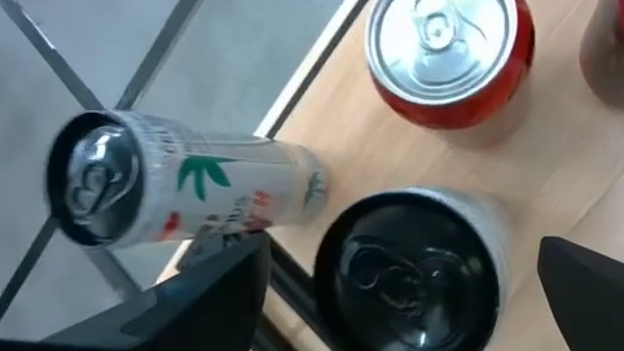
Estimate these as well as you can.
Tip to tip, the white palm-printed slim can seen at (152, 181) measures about 152 mm.
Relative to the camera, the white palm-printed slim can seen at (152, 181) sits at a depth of 156 mm.
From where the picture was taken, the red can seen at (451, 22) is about 146 mm away.
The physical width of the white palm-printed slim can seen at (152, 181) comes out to 49 mm.
